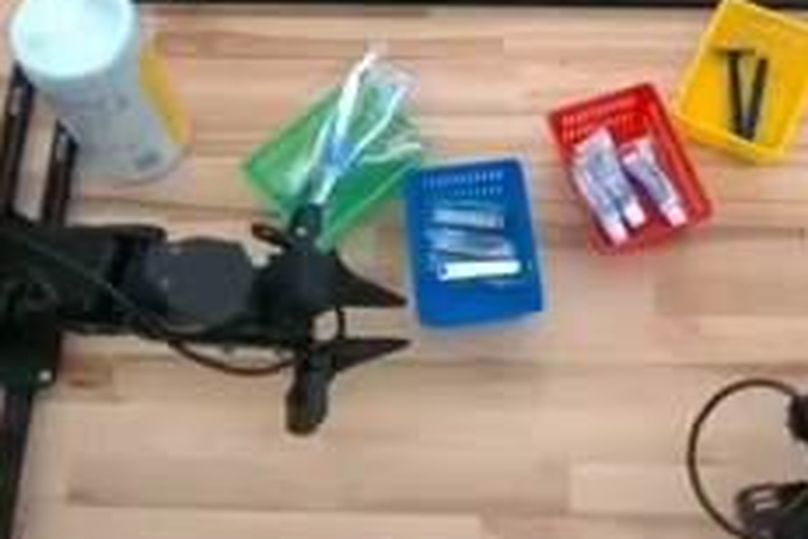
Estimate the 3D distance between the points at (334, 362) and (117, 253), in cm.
18.2
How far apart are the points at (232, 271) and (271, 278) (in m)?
0.072
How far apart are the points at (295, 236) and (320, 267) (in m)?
0.032
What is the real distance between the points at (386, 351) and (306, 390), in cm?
8.7
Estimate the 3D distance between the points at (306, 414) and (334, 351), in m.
0.057
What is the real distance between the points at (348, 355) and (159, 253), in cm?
17.8
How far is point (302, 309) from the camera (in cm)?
82.0
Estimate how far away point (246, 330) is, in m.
0.848
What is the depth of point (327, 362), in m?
0.856
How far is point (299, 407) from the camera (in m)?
0.828
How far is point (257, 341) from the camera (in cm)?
85.8
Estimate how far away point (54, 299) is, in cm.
78.9
